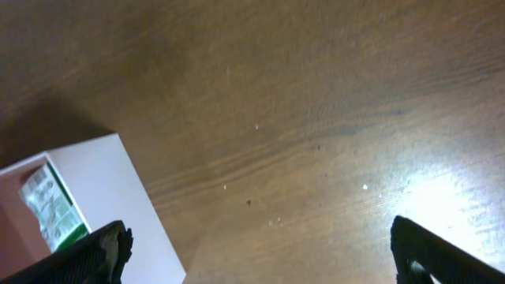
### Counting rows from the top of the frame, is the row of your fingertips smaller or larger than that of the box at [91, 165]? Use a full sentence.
The row number is larger for the fingertips.

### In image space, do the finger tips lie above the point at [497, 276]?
Yes.

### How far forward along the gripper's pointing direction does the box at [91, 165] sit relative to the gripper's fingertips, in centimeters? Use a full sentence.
Depth-wise, along the approach, the box at [91, 165] lies in front of the fingers by 13.0 centimeters.

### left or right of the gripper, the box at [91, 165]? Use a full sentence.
With the gripper as reference, the box at [91, 165] sits to the left.

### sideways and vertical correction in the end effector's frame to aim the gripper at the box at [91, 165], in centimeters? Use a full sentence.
To center the box at [91, 165] on the tool axis, the gripper moves 14.6 centimeters to the left and 4.6 centimeters down.

